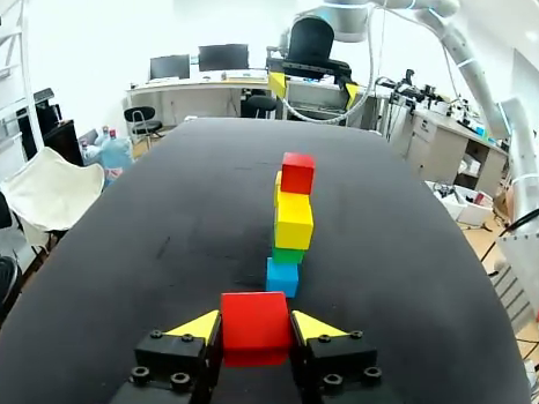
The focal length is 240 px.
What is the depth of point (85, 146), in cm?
158.1
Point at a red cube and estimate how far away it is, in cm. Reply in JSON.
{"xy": [256, 318], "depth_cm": 10.4}
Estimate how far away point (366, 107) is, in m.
2.571
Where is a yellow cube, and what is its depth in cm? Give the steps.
Pixel: (294, 219)
Endpoints: (275, 220), (312, 221)
Apparent size = sqrt((312 - 275)**2 + (221 - 220)**2) = 37 px
True size ~ 3.2 cm
Distance = focal length * true size / apparent size = 240 * 3.2 / 37 = 20.8 cm
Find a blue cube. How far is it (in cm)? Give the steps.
Pixel: (281, 274)
Endpoints: (266, 276), (297, 278)
Apparent size = sqrt((297 - 266)**2 + (278 - 276)**2) = 31 px
True size ~ 3.0 cm
Distance = focal length * true size / apparent size = 240 * 3.0 / 31 = 23.2 cm
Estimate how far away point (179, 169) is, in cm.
47.6
